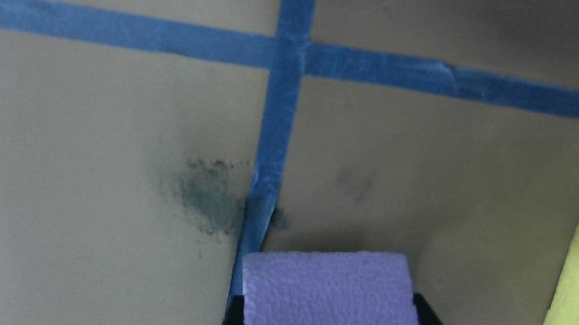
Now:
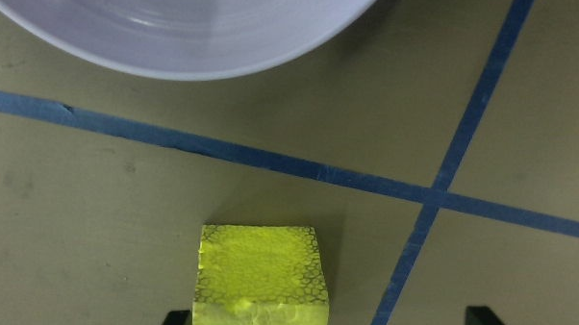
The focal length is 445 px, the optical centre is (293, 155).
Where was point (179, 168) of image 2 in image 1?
[571, 147]
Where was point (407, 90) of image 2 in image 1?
out of view
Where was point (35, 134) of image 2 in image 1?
[393, 109]
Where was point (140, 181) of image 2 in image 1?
[516, 167]
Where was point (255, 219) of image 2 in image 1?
out of view
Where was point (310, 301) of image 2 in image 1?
out of view
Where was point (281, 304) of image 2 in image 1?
out of view
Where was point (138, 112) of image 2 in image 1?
[541, 68]
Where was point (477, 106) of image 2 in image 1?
out of view
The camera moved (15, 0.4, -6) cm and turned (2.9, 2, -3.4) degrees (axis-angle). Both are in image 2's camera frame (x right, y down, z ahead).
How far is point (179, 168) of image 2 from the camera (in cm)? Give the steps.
Match in image 1: (571, 147)
Lens distortion: small
Corrected for the turn = (571, 147) rotated by (-2.9, -2, 3.4) degrees = (550, 185)
Shift in x = 550 - 179 = 371 px
Pixels from centre = 550 - 293 = 257 px
Depth = (focal length × move right - pixels from centre × move ahead) / shift = (445 × 15 - 257 × (-6)) / 371 = (6675 - (-1542)) / 371 = 8217 / 371 = 22.1 cm
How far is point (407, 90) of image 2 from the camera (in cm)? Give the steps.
Match in image 1: out of view, so can't triangulate
Depth by eye ≈ 21.6 cm
